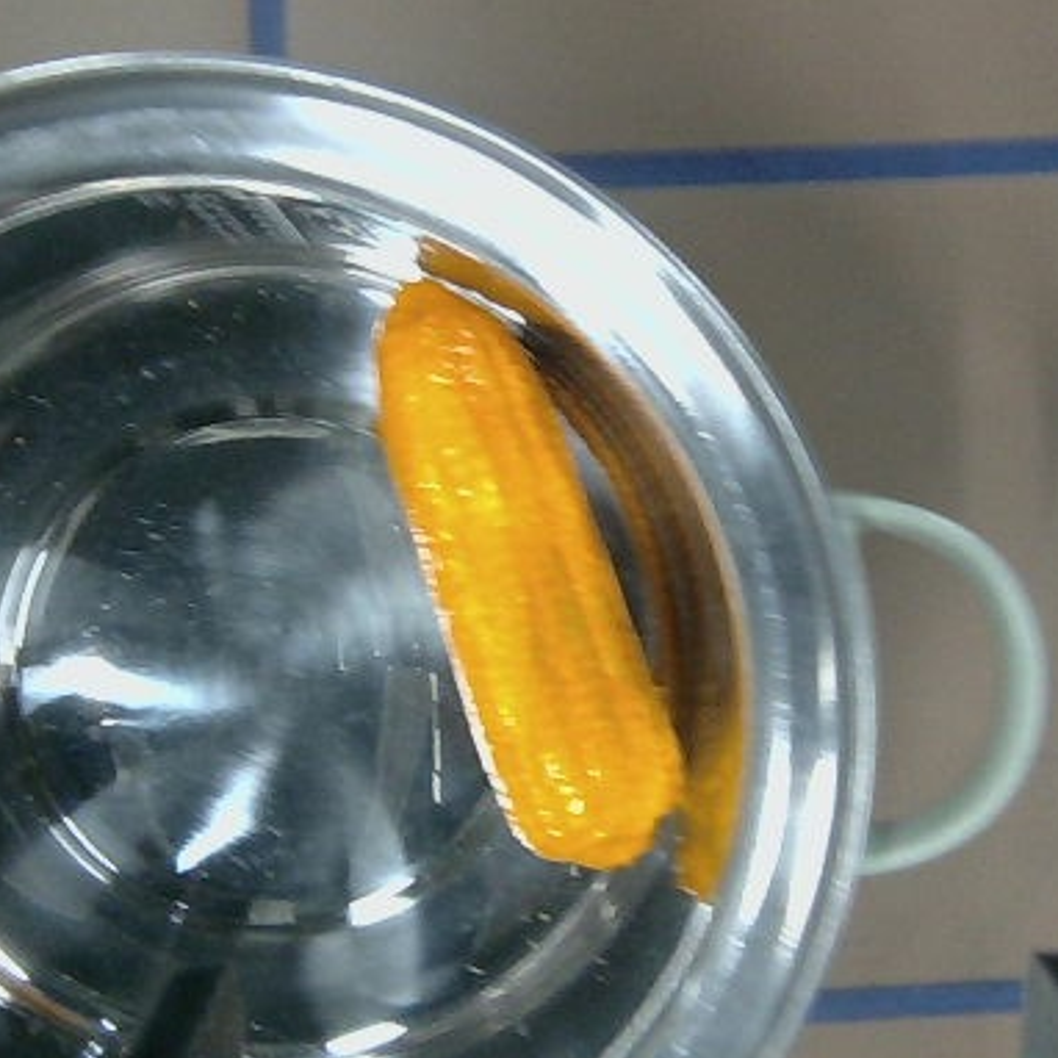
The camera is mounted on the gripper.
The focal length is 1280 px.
Can u tell how long the corn at column 571, row 732 is
Options: 5 cm | 8 cm | 13 cm
13 cm

Would you say the corn at column 571, row 732 is wider than 2 cm?
Options: No | Yes
Yes

Where along the depth axis is the corn at column 571, row 732, counting from the camera?
Options: 26 cm | 79 cm | 46 cm | 137 cm
26 cm

